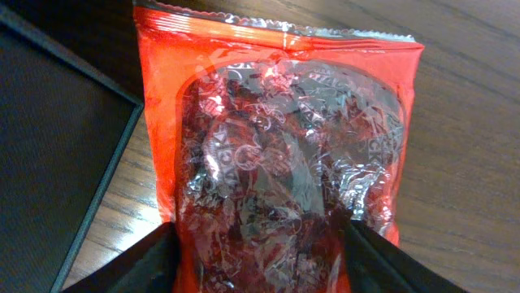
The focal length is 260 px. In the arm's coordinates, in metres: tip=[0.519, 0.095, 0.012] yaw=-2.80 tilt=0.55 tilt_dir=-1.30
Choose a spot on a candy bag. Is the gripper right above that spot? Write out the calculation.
Candy bag: pixel (279, 97)
Spot straight below the gripper: (257, 242)
Gap right in the image ≈ 0.006 m
Gap up in the image ≈ 0.049 m
Image right, in the arm's axes = (cos(yaw), sin(yaw)) = (cos(-2.80), sin(-2.80)) = (-0.942, -0.335)
Image up, in the arm's axes = (-sin(yaw), cos(yaw)) = (0.335, -0.942)
Move = gap right * image right + gap up * image up = 0.006 * (-0.942, -0.335) + 0.049 * (0.335, -0.942) = (0.011, -0.048) m
New position = tip + move = (0.519, 0.095) + (0.011, -0.048) = (0.530, 0.047) m
Length of the move = sqrt(0.011^2 + (-0.048)^2) = 0.049 m
Lined up (within 0.02 m)? 0.049 >= 0.02, so no
